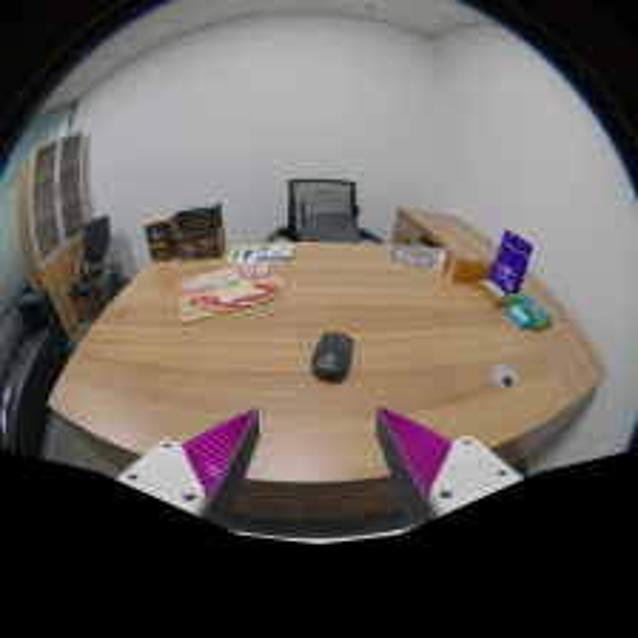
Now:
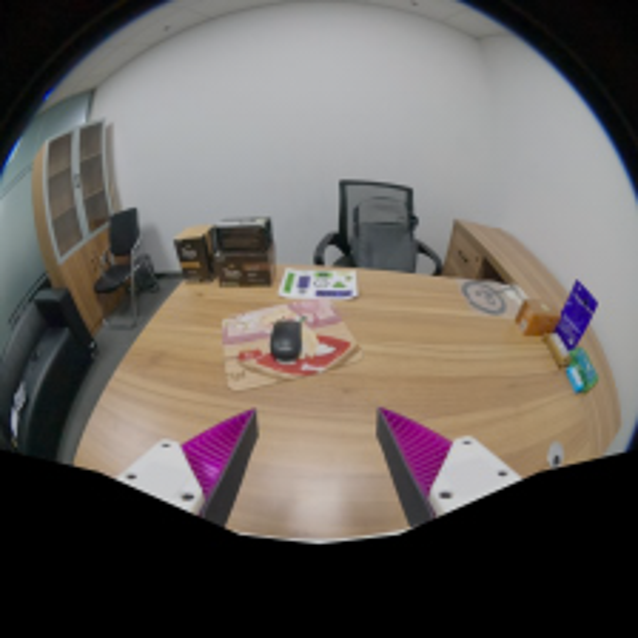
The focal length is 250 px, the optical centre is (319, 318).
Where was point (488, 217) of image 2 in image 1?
[435, 206]
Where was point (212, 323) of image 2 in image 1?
[171, 284]
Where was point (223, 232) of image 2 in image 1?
[183, 215]
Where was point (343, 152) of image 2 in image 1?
[293, 155]
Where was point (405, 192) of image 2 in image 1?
[349, 186]
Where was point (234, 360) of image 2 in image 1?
[187, 304]
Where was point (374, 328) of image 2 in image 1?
[302, 277]
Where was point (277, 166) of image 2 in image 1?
[234, 172]
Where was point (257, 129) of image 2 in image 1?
[217, 138]
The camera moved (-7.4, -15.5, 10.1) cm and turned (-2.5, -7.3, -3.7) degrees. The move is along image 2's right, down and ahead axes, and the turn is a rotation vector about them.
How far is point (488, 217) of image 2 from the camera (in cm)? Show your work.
Same point in image 1: (435, 206)
Lens distortion: too large to triangulate
Estimated depth ≈ 148.1 cm
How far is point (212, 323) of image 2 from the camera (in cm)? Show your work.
Same point in image 1: (171, 284)
Lens distortion: too large to triangulate
Estimated depth ≈ 53.6 cm
